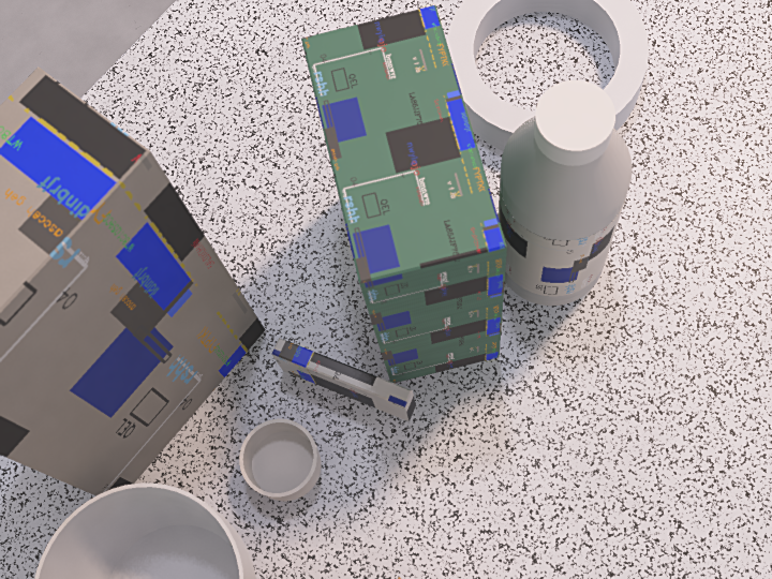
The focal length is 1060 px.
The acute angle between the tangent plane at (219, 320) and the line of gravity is 0°.
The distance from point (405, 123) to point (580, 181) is 74 mm.
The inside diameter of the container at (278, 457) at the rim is 33 mm.
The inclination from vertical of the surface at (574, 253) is 0°.
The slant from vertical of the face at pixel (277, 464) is 90°.
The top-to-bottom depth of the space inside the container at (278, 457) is 17 mm.
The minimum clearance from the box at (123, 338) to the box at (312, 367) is 19 mm.
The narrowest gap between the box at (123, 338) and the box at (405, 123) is 55 mm.
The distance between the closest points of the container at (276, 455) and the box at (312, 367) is 24 mm.
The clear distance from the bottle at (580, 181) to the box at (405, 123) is 12 mm.
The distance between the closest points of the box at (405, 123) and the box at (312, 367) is 5 mm.
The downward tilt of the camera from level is 70°.
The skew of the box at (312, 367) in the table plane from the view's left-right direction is 23°.
